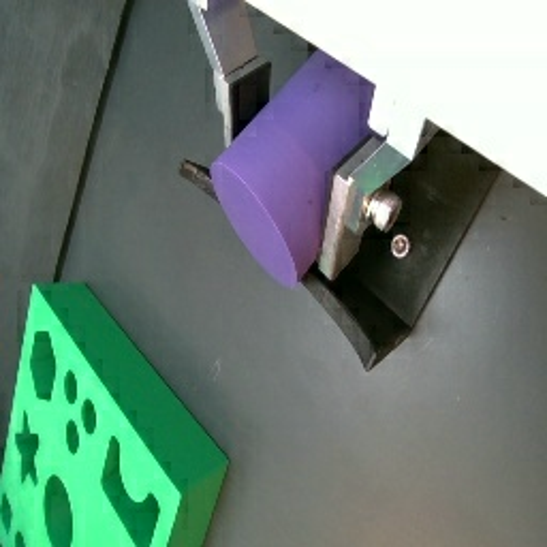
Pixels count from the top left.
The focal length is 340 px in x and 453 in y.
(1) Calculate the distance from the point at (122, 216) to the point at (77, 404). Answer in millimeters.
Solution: 134 mm
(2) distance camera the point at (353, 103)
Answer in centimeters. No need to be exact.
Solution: 12 cm
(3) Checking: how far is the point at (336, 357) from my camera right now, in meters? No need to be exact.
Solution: 0.21 m
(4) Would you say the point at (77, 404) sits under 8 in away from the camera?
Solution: Nope
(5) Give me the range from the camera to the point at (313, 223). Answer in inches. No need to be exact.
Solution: 5 in
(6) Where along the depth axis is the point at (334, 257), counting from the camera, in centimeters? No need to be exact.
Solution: 13 cm
